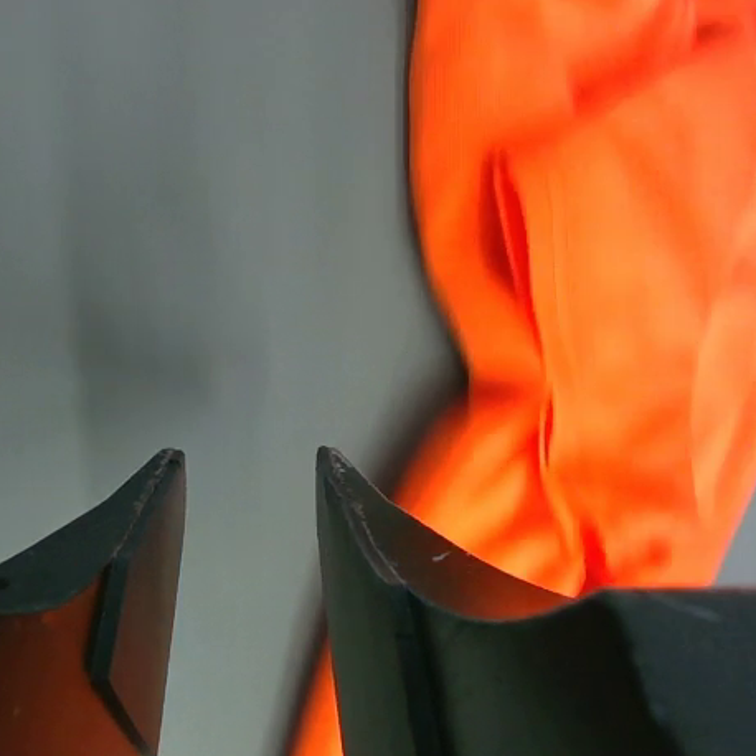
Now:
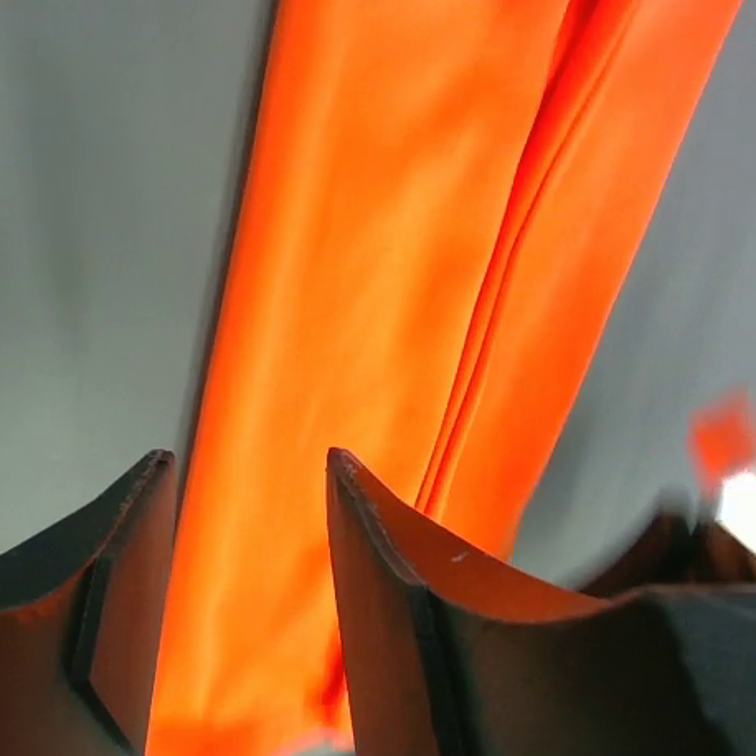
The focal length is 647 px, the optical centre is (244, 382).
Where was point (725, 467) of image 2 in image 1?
out of view
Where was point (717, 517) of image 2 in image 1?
out of view
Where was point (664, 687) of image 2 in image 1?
on the gripper
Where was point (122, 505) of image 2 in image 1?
on the gripper
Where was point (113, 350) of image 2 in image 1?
out of view
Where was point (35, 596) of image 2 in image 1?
on the gripper
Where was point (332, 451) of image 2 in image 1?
on the gripper
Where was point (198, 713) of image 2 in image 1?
out of view
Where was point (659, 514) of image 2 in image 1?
out of view
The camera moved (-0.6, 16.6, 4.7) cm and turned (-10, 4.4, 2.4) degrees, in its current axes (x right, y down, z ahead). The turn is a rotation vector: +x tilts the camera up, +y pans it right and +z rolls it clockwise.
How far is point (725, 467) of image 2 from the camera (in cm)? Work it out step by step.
In image 1: out of view, so can't triangulate
Depth ≈ 23.0 cm
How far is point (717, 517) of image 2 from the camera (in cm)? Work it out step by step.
In image 1: out of view, so can't triangulate
Depth ≈ 26.7 cm
